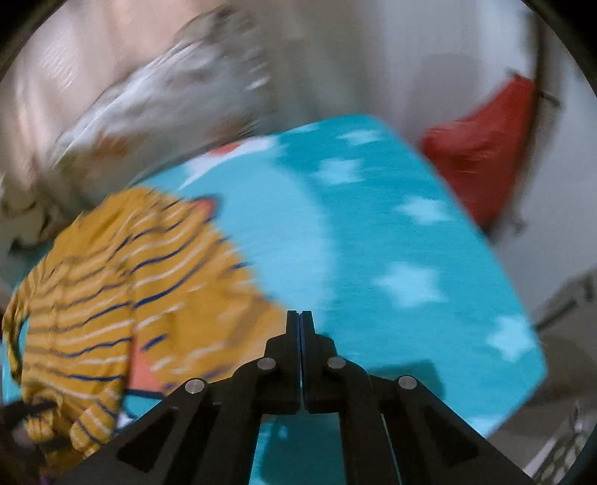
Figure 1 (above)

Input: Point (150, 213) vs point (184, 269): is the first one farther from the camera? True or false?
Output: True.
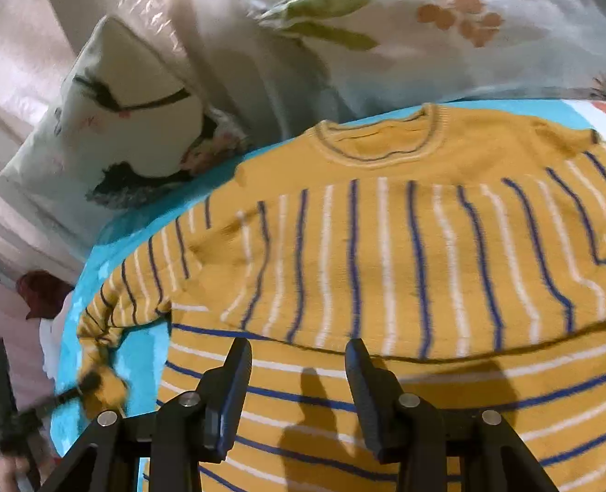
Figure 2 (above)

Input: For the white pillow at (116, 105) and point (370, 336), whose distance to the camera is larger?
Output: The white pillow at (116, 105).
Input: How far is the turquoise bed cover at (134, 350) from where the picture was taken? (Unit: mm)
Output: Roughly 272 mm.
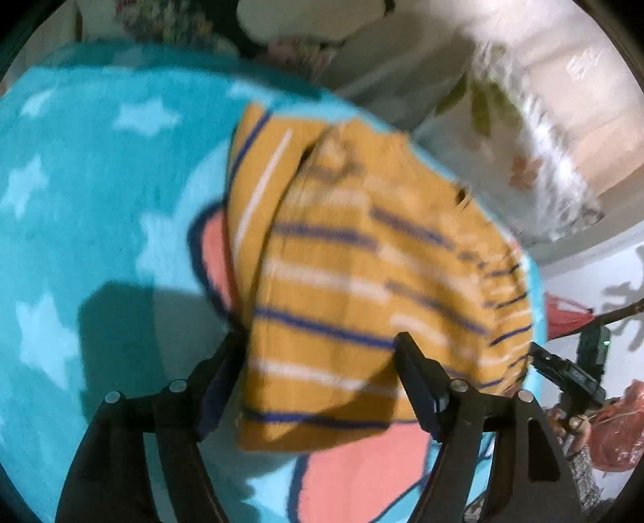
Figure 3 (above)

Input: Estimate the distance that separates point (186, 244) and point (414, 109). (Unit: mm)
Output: Roughly 327 mm.
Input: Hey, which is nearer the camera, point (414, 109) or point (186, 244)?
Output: Point (186, 244).
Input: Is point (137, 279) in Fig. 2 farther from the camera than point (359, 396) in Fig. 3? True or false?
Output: True.
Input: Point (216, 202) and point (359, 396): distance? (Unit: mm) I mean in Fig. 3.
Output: Roughly 136 mm.
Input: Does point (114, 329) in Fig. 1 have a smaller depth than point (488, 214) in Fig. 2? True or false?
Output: False.
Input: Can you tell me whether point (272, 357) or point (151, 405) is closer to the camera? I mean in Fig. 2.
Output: Point (272, 357).
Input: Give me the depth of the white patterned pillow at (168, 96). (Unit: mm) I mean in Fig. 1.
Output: Roughly 245 mm.
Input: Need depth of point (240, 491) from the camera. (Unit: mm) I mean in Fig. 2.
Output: Roughly 135 mm.
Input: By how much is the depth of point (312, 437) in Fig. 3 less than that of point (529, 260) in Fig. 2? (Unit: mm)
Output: 33 mm.
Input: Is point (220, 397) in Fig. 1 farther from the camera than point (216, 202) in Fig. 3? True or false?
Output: False.
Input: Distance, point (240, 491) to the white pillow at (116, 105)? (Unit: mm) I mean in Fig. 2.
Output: Roughly 356 mm.
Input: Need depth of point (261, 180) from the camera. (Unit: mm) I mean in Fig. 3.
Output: Roughly 136 mm.
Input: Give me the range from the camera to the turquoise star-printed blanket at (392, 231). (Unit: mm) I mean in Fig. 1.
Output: Roughly 214 mm.
